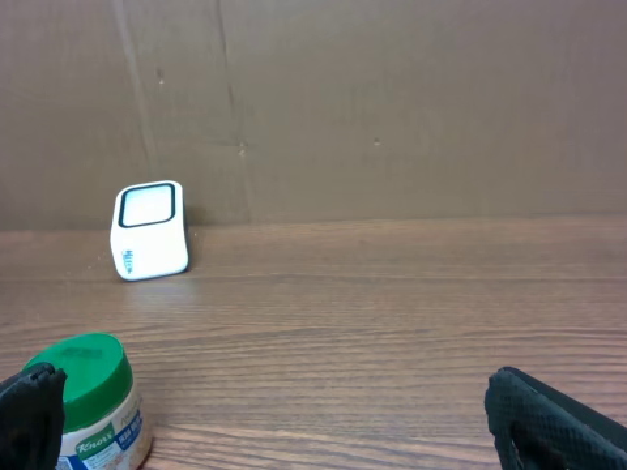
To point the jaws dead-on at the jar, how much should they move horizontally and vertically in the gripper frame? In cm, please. Left: 11.1cm, then down: 15.0cm.
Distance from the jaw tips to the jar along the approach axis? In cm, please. 10.8cm.
